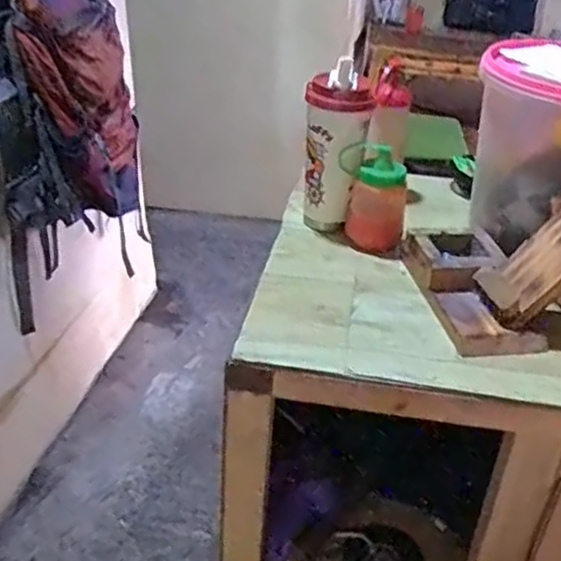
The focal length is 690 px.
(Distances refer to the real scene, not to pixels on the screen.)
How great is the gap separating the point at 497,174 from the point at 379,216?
0.15 meters

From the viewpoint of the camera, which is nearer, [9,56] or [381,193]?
[381,193]

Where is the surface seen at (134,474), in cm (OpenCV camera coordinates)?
(-39.9, 53.0, 191.7)

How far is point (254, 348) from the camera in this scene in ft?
2.21

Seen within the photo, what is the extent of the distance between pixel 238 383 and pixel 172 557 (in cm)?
115.1

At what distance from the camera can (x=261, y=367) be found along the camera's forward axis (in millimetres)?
678

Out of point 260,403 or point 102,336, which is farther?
point 102,336

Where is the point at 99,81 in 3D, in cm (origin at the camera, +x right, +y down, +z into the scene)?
(-42.6, -47.0, 164.6)

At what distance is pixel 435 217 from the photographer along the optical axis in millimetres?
1033

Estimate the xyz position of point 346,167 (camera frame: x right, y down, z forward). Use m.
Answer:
(0.085, -0.145, 0.879)

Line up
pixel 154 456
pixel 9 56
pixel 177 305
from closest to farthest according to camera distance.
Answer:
pixel 9 56, pixel 154 456, pixel 177 305

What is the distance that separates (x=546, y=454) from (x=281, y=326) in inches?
11.58

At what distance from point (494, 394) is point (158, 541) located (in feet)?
4.25

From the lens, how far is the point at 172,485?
1874 mm

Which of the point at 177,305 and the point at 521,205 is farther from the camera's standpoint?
the point at 177,305

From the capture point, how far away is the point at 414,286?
802 mm

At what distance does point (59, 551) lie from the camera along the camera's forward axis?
1719 mm

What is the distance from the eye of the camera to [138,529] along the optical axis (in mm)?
1770

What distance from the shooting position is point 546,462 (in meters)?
0.67

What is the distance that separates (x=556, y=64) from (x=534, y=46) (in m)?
0.07

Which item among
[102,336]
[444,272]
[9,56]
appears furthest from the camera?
[102,336]

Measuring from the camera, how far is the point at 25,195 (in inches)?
63.72

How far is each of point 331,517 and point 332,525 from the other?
1.1 centimetres
